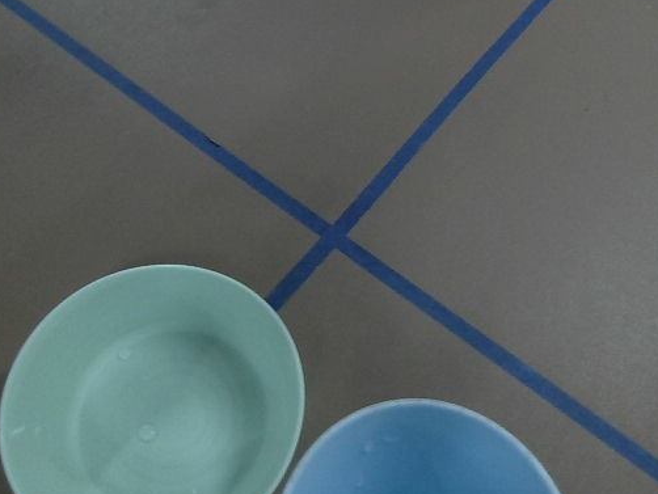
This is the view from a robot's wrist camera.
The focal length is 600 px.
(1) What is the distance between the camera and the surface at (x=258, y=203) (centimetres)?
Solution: The camera is 35.0 centimetres from the surface at (x=258, y=203).
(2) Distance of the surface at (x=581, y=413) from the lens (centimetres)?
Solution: 30.3 centimetres.
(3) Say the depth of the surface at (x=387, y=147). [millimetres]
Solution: 373 millimetres.
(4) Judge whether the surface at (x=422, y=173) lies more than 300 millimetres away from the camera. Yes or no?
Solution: Yes
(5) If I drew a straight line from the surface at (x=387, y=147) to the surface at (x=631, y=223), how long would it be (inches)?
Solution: About 6.1 inches apart.
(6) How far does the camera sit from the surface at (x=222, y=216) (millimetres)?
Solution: Estimated at 345 millimetres.
